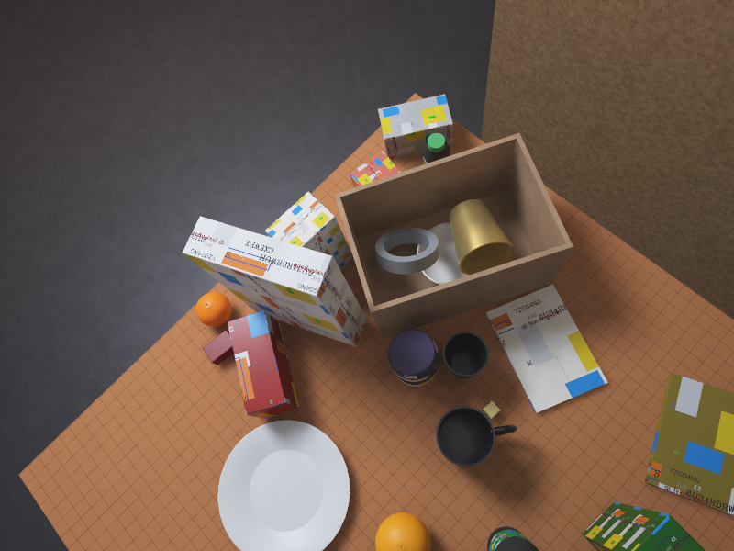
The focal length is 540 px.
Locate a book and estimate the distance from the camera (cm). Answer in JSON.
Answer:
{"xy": [695, 444], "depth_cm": 80.0}

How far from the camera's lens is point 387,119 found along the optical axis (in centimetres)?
98.7

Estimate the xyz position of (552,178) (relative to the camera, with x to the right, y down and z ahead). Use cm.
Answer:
(49.6, -25.8, 144.2)

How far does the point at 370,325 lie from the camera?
93.9 cm

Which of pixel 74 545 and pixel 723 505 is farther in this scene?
pixel 74 545

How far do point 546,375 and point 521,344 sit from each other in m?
0.060

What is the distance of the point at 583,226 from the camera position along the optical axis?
3.097ft

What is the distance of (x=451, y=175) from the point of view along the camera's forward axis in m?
0.878

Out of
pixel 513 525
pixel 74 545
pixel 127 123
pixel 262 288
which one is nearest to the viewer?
pixel 262 288

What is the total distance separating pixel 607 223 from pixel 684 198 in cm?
28.8

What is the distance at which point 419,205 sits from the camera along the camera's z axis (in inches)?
37.05

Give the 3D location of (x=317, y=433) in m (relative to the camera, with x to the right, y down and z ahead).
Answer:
(-0.079, 0.256, 0.873)

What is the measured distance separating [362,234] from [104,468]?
23.67 inches

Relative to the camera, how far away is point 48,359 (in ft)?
6.235

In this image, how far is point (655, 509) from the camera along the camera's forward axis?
2.590ft

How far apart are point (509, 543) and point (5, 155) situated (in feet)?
7.957

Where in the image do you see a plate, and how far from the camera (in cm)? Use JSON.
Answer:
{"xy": [283, 489], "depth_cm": 86.7}

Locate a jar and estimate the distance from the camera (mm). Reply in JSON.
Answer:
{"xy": [414, 357], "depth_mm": 801}

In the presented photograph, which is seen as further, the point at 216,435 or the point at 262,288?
the point at 216,435

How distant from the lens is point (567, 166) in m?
1.351
